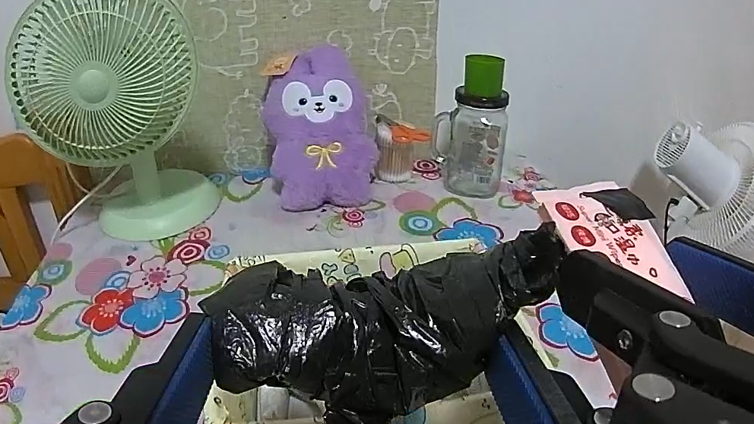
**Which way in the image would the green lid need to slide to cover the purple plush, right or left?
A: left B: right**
A

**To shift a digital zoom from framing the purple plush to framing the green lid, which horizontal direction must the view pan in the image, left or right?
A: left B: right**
B

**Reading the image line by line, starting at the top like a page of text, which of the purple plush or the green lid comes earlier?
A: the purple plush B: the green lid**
B

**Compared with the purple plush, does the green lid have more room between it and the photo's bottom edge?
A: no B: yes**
B

